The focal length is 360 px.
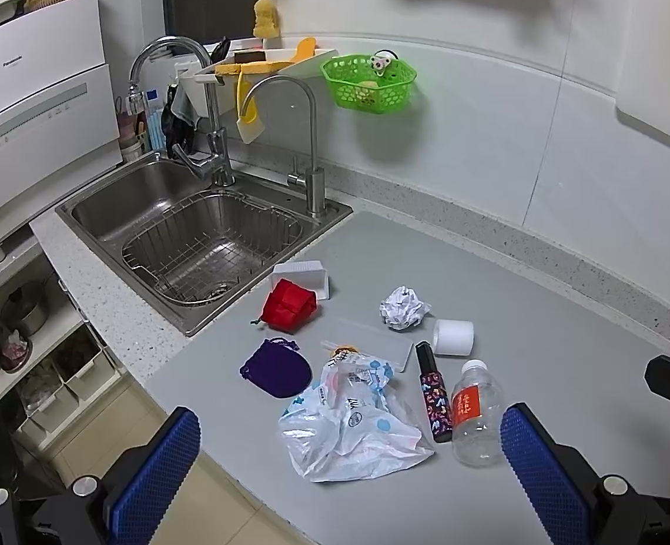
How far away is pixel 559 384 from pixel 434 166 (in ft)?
1.356

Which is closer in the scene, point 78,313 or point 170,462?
point 170,462

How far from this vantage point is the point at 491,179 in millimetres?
552

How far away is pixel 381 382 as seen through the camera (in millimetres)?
364

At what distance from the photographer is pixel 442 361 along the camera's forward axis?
430 millimetres

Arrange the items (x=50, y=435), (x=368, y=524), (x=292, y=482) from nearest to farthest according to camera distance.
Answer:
(x=368, y=524) → (x=292, y=482) → (x=50, y=435)

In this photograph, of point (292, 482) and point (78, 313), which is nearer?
point (292, 482)

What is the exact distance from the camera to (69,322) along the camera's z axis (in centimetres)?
102.3

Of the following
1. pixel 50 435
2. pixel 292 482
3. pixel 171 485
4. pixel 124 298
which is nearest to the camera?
pixel 171 485

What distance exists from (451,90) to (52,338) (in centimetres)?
135.5

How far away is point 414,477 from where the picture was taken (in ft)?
1.040

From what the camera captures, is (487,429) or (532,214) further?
(532,214)

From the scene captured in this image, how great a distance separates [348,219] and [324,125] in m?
0.213

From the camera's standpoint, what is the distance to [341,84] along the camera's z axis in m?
0.517

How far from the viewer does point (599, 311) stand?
1.613 ft

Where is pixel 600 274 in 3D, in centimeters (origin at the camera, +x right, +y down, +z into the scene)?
(43.9, -0.8, 48.4)

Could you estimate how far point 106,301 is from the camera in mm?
516

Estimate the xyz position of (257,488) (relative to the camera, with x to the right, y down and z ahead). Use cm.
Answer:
(-8.0, 21.2, 30.8)

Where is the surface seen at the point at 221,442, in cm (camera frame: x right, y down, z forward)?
(-12.5, 18.1, 34.6)

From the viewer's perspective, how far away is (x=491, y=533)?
0.261 meters

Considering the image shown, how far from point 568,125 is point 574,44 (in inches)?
5.07

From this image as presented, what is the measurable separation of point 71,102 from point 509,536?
4.060 feet

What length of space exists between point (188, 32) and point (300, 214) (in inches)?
29.36
